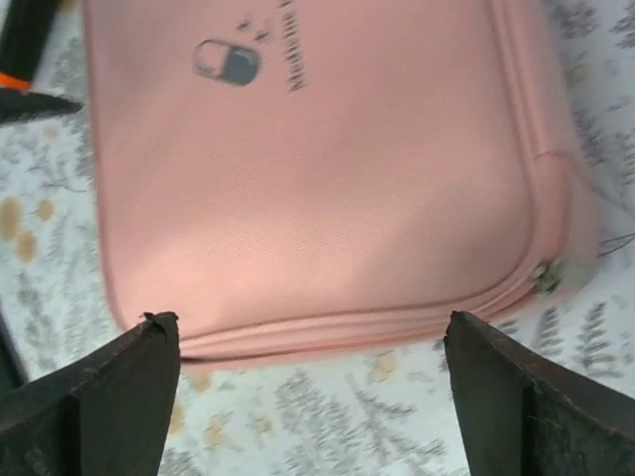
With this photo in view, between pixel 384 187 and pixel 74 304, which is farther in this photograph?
pixel 74 304

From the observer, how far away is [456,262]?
208 mm

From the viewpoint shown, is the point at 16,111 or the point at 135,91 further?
the point at 135,91

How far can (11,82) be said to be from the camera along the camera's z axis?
503mm

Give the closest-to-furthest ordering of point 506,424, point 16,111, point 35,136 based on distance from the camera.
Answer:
point 506,424, point 16,111, point 35,136

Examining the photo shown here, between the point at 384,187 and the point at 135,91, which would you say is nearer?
the point at 384,187

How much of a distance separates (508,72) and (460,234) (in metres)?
0.060

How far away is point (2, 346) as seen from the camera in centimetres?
50.8

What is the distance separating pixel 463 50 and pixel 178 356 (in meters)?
0.148

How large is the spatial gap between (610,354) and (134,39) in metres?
0.278

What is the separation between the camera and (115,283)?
294 millimetres

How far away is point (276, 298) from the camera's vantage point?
9.53 inches

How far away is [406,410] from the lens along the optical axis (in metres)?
0.307

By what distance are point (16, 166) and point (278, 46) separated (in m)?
0.374

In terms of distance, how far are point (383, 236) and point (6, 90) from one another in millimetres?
198

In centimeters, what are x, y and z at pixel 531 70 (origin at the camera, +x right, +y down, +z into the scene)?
(7.5, -5.9, 20.4)

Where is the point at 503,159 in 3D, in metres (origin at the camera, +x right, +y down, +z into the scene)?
(0.065, -0.028, 0.203)

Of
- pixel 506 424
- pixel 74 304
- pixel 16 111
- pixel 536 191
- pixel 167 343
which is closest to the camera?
pixel 506 424

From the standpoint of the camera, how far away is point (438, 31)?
0.708ft

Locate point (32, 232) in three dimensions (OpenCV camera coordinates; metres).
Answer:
(-0.247, -0.004, 0.497)

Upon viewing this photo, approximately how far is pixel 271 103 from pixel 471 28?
0.281 feet

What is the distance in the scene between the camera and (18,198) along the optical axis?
515 mm

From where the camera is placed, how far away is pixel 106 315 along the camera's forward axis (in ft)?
1.436
